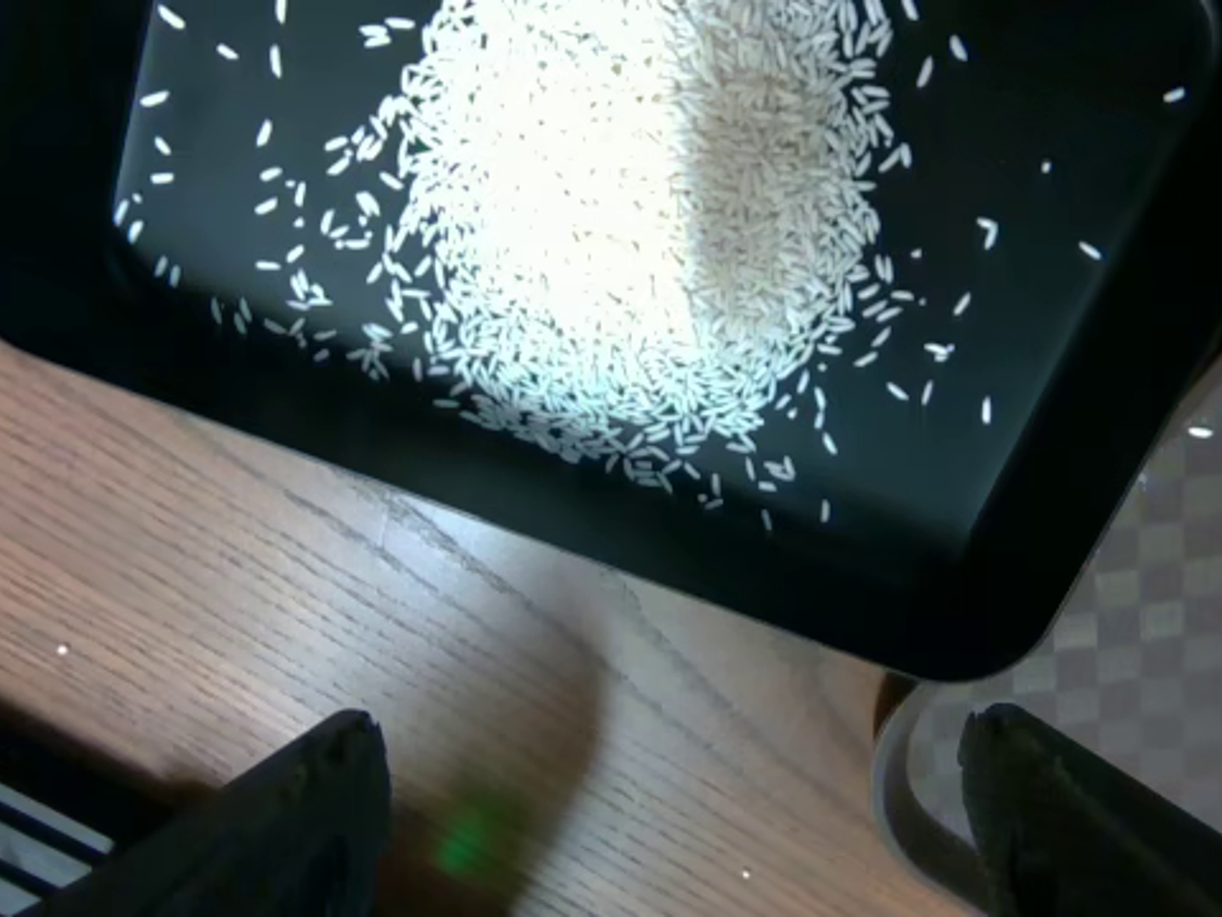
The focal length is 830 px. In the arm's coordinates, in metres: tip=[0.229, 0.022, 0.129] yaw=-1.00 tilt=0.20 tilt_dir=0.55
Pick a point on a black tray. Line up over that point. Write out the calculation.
Black tray: pixel (925, 584)
Spot straight below the gripper: (663, 453)
Error right in the image ≈ 0.076 m
Error up in the image ≈ -0.037 m
Image right, in the arm's axes = (cos(yaw), sin(yaw)) = (cos(-1.00), sin(-1.00)) = (0.540, -0.841)
Image up, in the arm's axes = (-sin(yaw), cos(yaw)) = (0.841, 0.540)
Move = error right * image right + error up * image up = 0.076 * (0.540, -0.841) + (-0.037) * (0.841, 0.540) = (0.010, -0.084) m
Target = tip + move = (0.229, 0.022) + (0.010, -0.084) = (0.239, -0.062) m
Distance to move = sqrt(0.010^2 + (-0.084)^2) = 0.085 m
Lined up before moving (within 0.02 m)? 0.085 >= 0.02, so no
